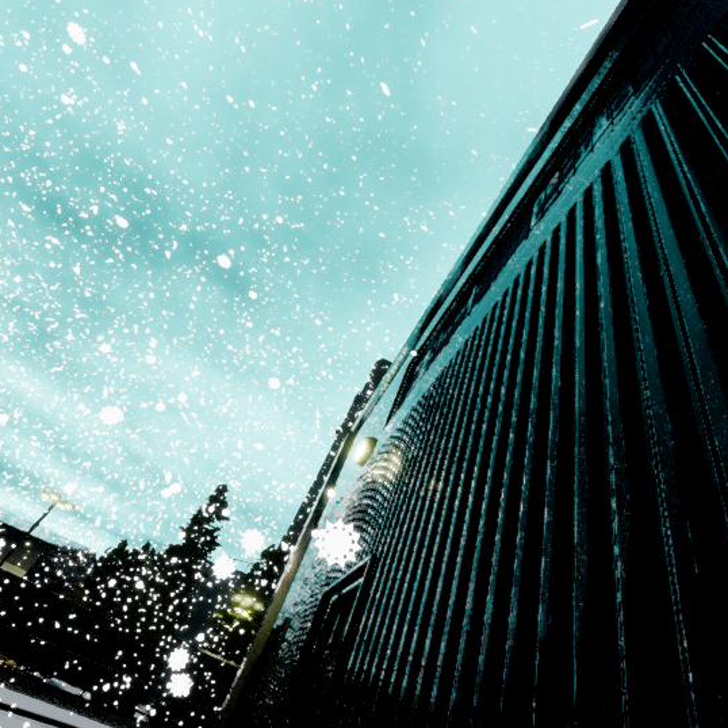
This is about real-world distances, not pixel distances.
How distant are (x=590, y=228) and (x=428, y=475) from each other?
1.95 metres

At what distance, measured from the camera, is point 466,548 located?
6.56 ft

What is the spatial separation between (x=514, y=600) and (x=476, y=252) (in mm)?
5451

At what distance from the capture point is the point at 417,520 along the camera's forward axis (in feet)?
9.49

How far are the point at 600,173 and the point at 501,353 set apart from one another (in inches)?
52.2

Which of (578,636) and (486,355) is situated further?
(486,355)

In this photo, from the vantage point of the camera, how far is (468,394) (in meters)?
3.17

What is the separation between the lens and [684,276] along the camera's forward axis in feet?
4.67

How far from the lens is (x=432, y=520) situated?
103 inches

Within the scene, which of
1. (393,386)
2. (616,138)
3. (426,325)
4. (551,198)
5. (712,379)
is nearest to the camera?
(712,379)

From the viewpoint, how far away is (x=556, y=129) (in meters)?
4.85

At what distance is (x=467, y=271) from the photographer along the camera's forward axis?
6.23 meters

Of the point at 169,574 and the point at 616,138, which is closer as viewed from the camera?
the point at 616,138

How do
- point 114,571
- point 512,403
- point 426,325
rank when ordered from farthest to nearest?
1. point 114,571
2. point 426,325
3. point 512,403

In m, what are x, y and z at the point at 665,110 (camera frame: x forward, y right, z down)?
(2.26, 1.62, -1.36)

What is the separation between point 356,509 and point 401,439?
1.23 metres

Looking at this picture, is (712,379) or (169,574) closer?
(712,379)

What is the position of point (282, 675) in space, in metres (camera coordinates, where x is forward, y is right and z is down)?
(4.75, -0.88, 3.42)

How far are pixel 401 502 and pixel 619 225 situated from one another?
2.50 meters

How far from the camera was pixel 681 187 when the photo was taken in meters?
1.72

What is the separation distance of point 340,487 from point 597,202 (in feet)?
22.6

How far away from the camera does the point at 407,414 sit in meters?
5.17

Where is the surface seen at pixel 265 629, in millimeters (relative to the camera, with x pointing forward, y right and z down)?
(7595, -1680, 4652)
